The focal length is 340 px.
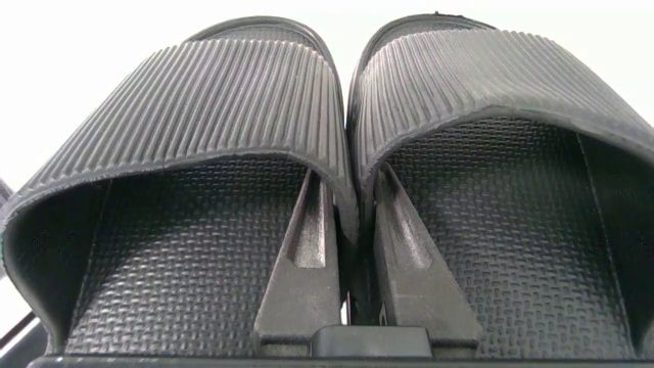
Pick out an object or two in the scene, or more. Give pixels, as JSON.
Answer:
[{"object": "black ribbed rubber slippers", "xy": [204, 133]}]

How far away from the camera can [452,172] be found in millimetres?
120

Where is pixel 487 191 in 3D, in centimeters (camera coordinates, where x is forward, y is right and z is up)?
(11.7, 5.7, -0.3)

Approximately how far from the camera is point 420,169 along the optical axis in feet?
0.394

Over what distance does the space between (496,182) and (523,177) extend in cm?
1.0

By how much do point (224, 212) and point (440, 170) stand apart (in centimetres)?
7.7

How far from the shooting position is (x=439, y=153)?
0.402 feet

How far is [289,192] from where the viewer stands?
0.116m

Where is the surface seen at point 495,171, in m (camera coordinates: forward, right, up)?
(0.120, 0.061, 0.004)

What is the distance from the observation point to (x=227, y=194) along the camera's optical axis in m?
0.117

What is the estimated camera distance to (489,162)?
0.401 feet

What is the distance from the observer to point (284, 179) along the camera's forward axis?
11.7 cm

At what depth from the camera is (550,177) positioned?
0.386 feet
